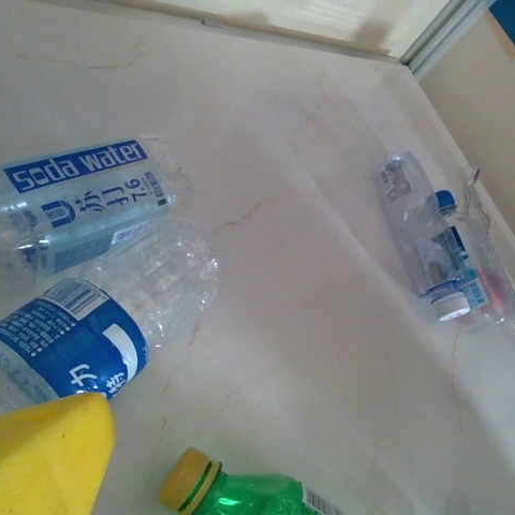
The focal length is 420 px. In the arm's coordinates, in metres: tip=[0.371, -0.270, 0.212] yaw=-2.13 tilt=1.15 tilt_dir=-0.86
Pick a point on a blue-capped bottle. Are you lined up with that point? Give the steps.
Blue-capped bottle: at (86, 337)
Where the gripper would land if it went straight down: (129, 494)
Gap right in the image: about -0.047 m
Gap up in the image: about 0.056 m
Image right, in the arm's axes = (cos(yaw), sin(yaw)) = (cos(-2.13), sin(-2.13)) = (-0.531, -0.848)
Image up, in the arm's axes = (-sin(yaw), cos(yaw)) = (0.848, -0.531)
Move = gap right * image right + gap up * image up = -0.047 * (-0.531, -0.848) + 0.056 * (0.848, -0.531) = (0.072, 0.010) m
Goal = tip + move = (0.371, -0.270) + (0.072, 0.010) = (0.443, -0.260) m
Length of the move = sqrt(0.072^2 + 0.010^2) = 0.073 m
Lined up (within 0.02 m)? 0.073 >= 0.02, so no
